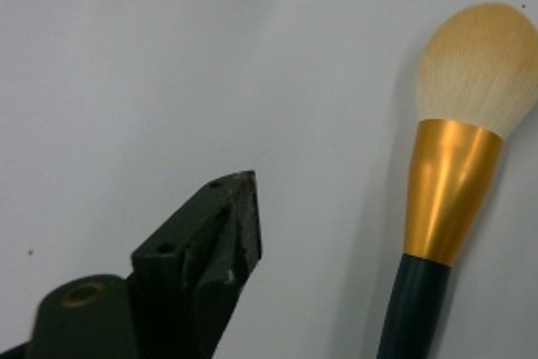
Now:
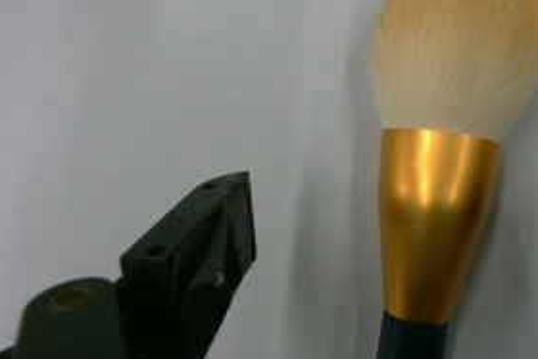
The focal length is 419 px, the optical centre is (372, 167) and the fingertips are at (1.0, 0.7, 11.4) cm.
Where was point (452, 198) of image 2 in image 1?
[464, 174]
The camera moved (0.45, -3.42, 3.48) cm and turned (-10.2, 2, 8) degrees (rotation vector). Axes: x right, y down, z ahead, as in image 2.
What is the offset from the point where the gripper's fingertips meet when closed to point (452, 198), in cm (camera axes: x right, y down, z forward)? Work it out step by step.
Match in image 1: (464, 174)
Lens distortion: small
Corrected for the turn = (464, 174) rotated by (10.2, -2, -8) degrees = (445, 87)
Disparity in y = 87 − 198 = -111 px
Pixels from centre = 87 − 167 = -80 px
Depth = (focal length × move down − pixels from centre × move ahead) / disparity = (419 × (-3.42) − (-80) × 3.48) / (-111) = (-1432.98 − (-278.4)) / (-111) = -1154.58 / (-111) = 10.4 cm
Right of the camera = (x − centre x) × depth / focal length = (452 − 372) × 10.4 / 419 = 2.0 cm
Down from the camera = (y − centre y) × depth / focal length = (198 − 167) × 10.4 / 419 = 0.8 cm
From the fingertips = (right, down, depth) − fingertips = (2.0, 0.8, 10.4) − (1.0, 0.7, 11.4) = (1.0, 0.1, -1.0) cm
Is that point where the fingertips would close? yes
